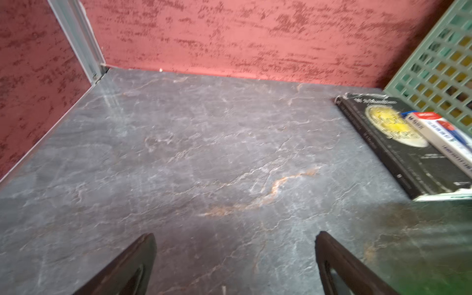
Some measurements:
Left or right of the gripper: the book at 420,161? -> Right
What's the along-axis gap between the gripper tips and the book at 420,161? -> 0.150 metres
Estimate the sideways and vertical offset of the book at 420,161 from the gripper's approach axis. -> Right by 0.280 metres, then down by 0.043 metres
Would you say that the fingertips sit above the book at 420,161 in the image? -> No
